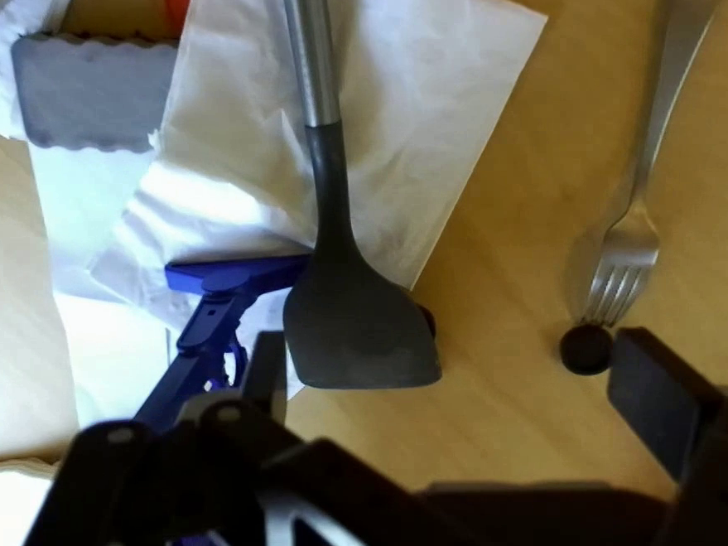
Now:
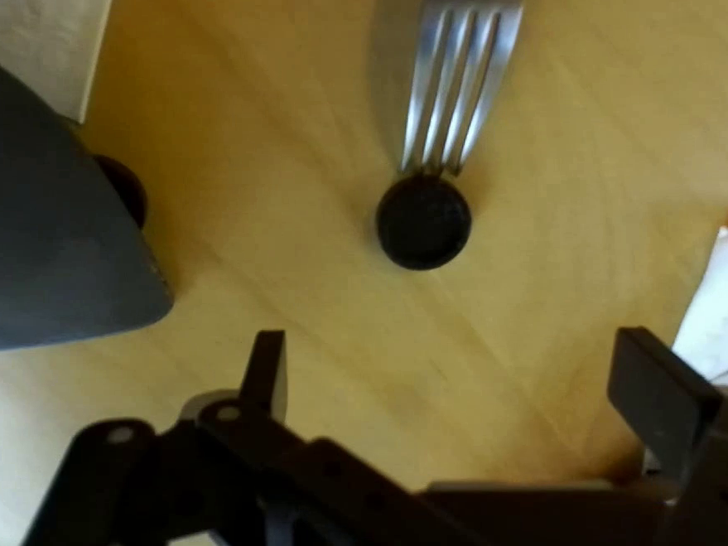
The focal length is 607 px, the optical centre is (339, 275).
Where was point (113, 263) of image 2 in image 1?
[417, 358]
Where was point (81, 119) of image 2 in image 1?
[411, 289]
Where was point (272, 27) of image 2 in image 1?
[515, 253]
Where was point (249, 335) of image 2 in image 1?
[479, 398]
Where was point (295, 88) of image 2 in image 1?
[523, 280]
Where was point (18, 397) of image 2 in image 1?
[344, 412]
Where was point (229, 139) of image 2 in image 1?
[484, 301]
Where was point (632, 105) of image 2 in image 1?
[720, 301]
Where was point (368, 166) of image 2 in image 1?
[559, 319]
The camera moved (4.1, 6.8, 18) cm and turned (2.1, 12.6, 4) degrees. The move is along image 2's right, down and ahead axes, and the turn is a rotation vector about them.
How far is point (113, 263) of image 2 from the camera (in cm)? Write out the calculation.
Match in image 1: (417, 358)
Lens distortion: small
Corrected for the turn = (417, 358) rotated by (-2.1, -12.6, -4) degrees = (289, 379)
Shift in x = 289 - 113 = 176 px
Pixels from centre = 289 - 339 = -50 px
Depth = (focal length * move right - pixels from centre * move ahead) / shift = (607 * 4.1 - (-50) * 18) / 176 = (2488.7 - (-900)) / 176 = 3388.7 / 176 = 19.3 cm
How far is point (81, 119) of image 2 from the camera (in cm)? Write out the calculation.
Match in image 1: (411, 289)
Lens distortion: small
Corrected for the turn = (411, 289) rotated by (-2.1, -12.6, -4) degrees = (279, 311)
Shift in x = 279 - 81 = 198 px
Pixels from centre = 279 - 339 = -60 px
Depth = (focal length * move right - pixels from centre * move ahead) / shift = (607 * 4.1 - (-60) * 18) / 198 = (2488.7 - (-1080)) / 198 = 3568.7 / 198 = 18.0 cm
